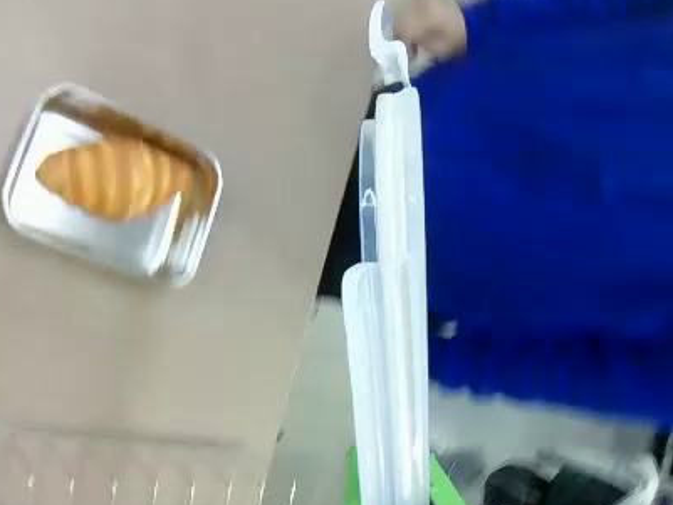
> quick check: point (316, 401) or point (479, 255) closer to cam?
Point (479, 255)
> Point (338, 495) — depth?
Around 187.5 centimetres
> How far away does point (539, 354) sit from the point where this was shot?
Around 59.3 centimetres
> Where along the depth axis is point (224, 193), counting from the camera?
Around 61.7 centimetres
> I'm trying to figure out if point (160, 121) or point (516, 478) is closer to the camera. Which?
Point (160, 121)
